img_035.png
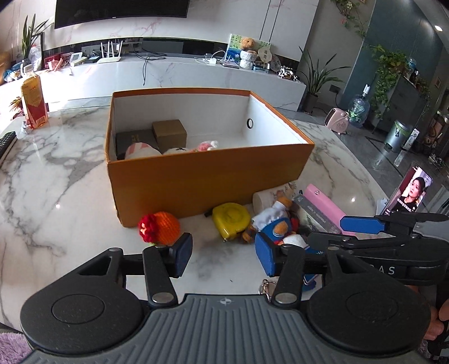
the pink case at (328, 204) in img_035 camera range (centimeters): 27
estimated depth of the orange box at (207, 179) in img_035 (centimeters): 26
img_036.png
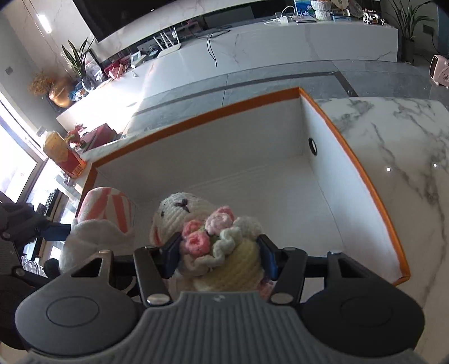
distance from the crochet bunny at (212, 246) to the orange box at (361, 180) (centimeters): 11
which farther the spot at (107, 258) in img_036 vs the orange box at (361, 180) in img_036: orange box at (361, 180) in img_036
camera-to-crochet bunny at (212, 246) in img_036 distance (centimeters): 11
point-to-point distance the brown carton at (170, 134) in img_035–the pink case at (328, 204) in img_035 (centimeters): 29
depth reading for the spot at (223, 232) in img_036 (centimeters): 11
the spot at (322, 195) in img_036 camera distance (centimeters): 24
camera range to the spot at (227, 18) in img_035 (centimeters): 136
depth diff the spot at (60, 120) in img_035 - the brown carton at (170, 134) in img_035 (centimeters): 5
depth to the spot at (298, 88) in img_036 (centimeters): 20
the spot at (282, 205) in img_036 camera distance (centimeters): 26
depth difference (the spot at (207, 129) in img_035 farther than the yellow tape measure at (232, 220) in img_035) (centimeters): 17
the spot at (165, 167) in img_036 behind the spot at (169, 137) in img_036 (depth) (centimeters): 4
